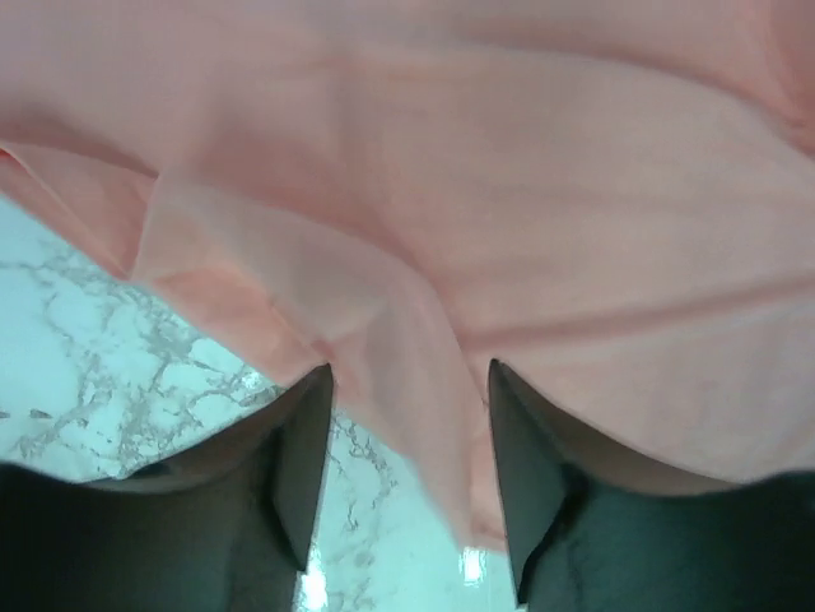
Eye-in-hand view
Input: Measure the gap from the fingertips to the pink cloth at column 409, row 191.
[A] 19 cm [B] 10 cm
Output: [B]
